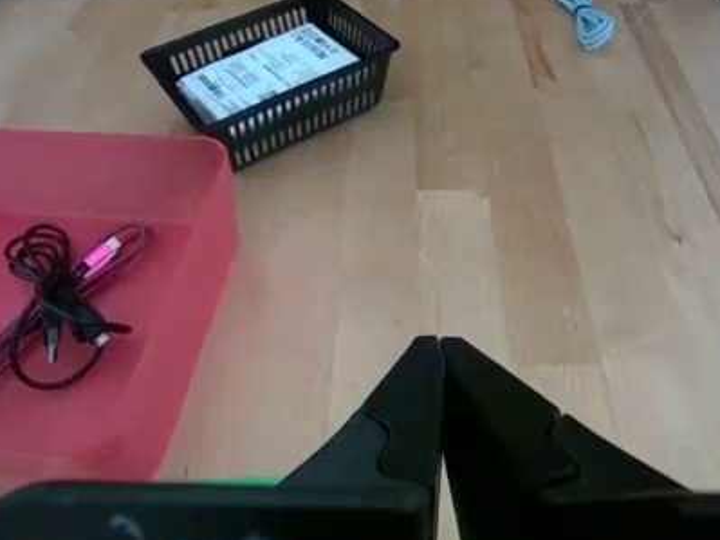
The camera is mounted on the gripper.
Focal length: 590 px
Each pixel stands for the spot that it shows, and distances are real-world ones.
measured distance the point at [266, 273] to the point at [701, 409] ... 24.5 cm.
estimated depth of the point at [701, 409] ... 28.7 cm.
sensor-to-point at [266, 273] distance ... 35.5 cm.
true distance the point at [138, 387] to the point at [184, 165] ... 15.3 cm.
